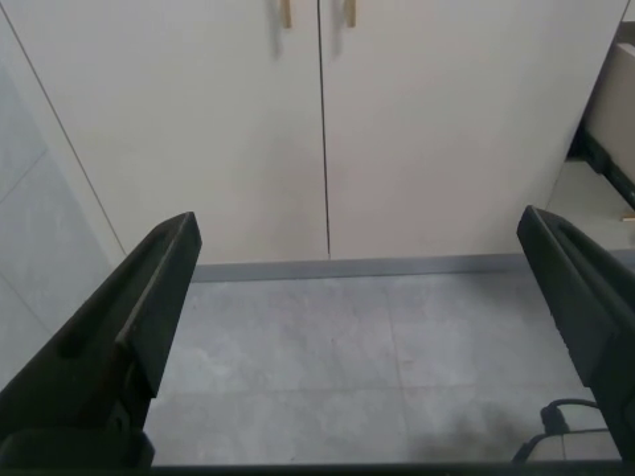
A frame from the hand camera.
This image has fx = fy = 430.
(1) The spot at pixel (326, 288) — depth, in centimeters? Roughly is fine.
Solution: 100
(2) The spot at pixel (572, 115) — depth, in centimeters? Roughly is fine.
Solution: 68
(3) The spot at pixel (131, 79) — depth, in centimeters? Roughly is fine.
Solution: 63
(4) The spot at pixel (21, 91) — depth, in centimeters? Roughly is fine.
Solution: 64
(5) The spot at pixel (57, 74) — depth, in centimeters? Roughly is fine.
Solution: 62
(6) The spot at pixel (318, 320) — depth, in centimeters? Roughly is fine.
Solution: 94
